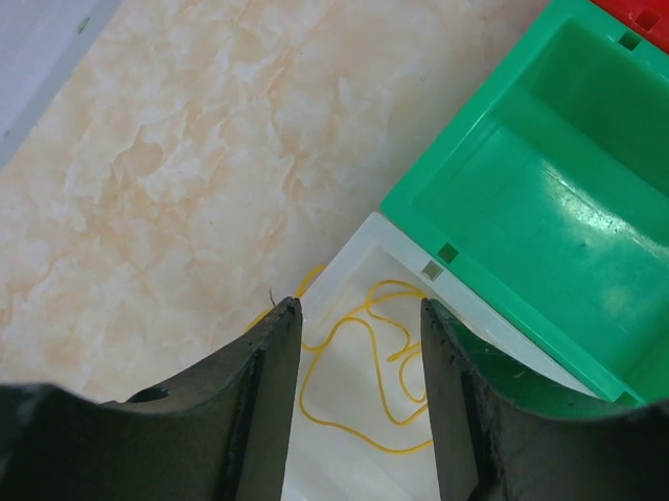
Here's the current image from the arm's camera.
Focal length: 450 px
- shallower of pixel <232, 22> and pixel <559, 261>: pixel <559, 261>
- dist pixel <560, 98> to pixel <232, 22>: 0.206 metres
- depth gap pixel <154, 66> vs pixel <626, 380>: 0.069 metres
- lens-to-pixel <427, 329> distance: 0.125 metres
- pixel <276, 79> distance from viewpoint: 0.286 metres
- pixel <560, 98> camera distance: 0.230 metres
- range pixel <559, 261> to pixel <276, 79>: 0.202 metres
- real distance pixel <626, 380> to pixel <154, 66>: 0.344 metres
